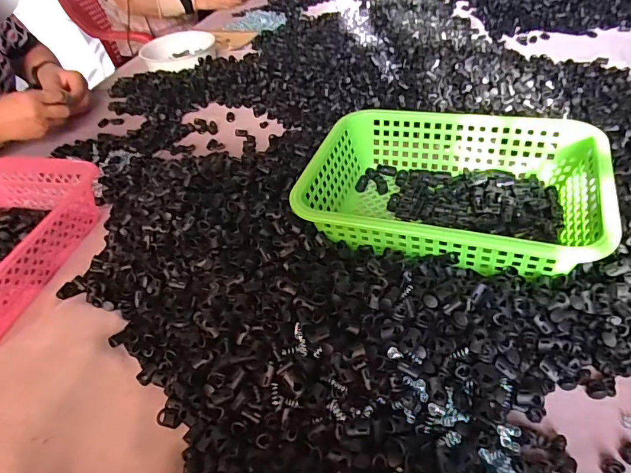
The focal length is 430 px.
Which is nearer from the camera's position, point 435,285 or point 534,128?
point 435,285

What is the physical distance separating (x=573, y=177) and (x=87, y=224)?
593 mm

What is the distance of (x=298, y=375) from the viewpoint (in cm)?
34.2

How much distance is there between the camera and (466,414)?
0.321 m

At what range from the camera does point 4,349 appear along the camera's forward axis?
1.372 ft

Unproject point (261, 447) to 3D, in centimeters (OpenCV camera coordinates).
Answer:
(-4.0, 15.8, 32.2)

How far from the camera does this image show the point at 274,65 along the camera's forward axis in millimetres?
817

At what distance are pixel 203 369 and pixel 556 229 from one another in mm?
381

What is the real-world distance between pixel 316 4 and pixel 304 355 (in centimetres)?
124.0

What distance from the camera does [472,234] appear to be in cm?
39.8

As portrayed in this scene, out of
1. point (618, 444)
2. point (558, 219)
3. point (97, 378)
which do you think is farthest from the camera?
point (558, 219)

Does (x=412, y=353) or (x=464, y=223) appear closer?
(x=412, y=353)

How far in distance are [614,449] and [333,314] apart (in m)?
0.230

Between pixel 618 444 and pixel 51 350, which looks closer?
pixel 618 444

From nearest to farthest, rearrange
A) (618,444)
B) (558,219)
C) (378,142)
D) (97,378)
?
(618,444), (97,378), (558,219), (378,142)

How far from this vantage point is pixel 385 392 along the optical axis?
1.070 feet

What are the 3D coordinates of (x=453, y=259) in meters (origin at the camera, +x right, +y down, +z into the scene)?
(0.132, 0.022, 0.412)

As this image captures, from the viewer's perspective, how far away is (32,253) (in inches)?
18.34

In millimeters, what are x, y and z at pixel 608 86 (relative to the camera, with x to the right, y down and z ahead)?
(471, -242, 694)

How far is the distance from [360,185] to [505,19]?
0.731m

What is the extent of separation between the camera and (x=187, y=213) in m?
0.484

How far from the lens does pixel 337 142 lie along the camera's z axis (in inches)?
21.21

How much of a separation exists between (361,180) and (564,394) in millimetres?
337
